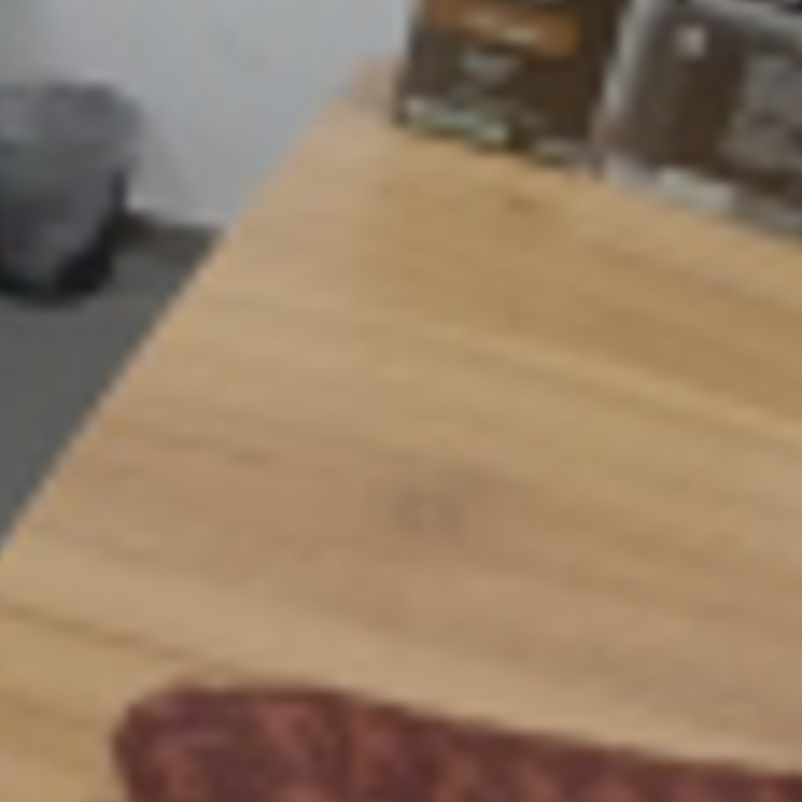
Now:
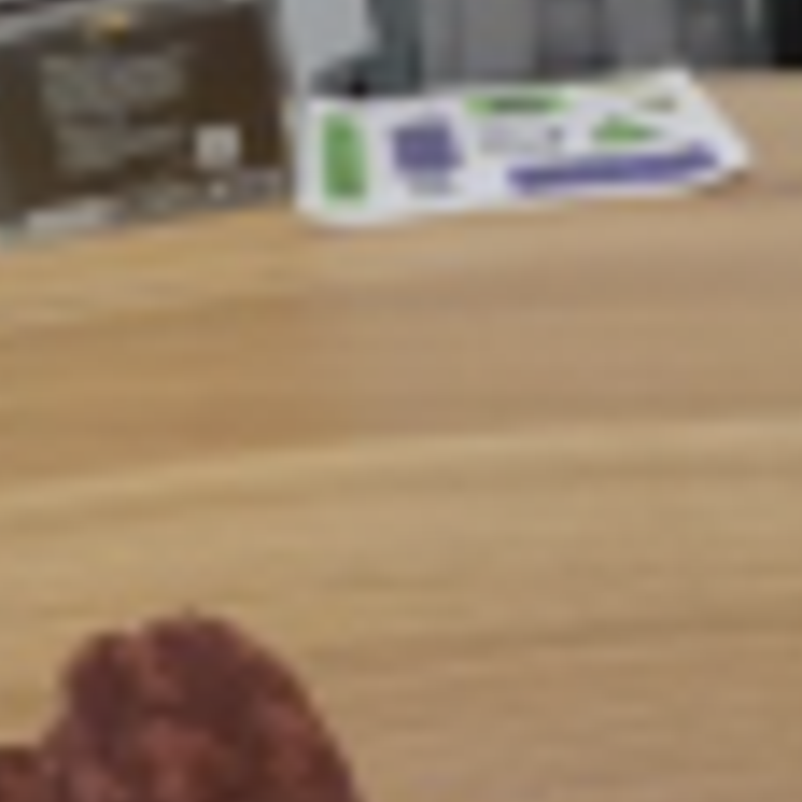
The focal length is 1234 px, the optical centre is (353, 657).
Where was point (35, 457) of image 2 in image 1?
[753, 389]
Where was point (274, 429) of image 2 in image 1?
out of view
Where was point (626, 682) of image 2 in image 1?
out of view
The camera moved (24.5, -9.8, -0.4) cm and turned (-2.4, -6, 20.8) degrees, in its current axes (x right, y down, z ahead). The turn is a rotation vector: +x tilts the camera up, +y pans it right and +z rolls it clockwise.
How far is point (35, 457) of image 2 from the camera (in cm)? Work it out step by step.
Match in image 1: (753, 389)
Lens distortion: too large to triangulate
Estimated depth ~ 40.1 cm
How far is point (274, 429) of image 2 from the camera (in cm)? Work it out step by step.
Match in image 1: out of view, so can't triangulate
Estimated depth ~ 39.0 cm
